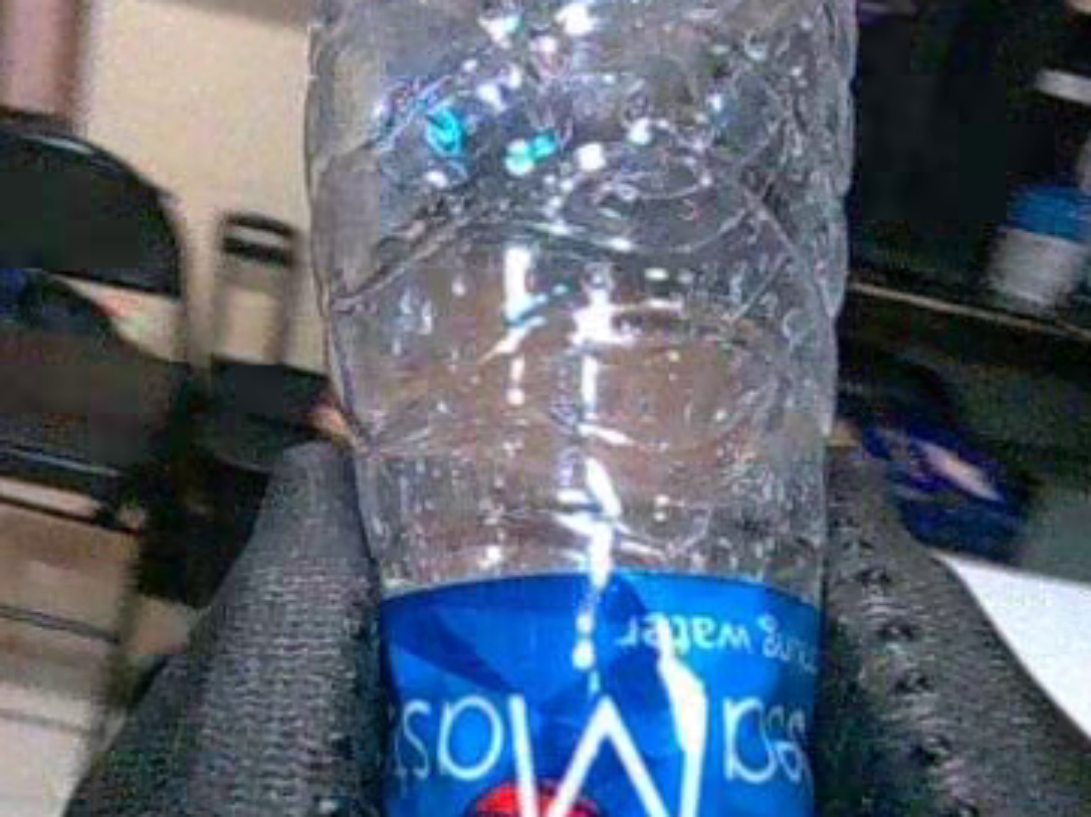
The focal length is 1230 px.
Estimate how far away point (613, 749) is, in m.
0.067
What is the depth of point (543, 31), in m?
0.084
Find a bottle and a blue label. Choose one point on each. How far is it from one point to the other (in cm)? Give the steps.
Bottle: at (580, 52), depth ≈ 8.4 cm
Blue label: at (601, 767), depth ≈ 6.6 cm
Offset across the image ≈ 4.4 cm
Depth offset = 8.4 − 6.6 = 1.8 cm
Distance = √(offset across the image² + depth offset²) = √(4.4² + 1.8²) = 4.8 cm
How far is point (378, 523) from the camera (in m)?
0.080
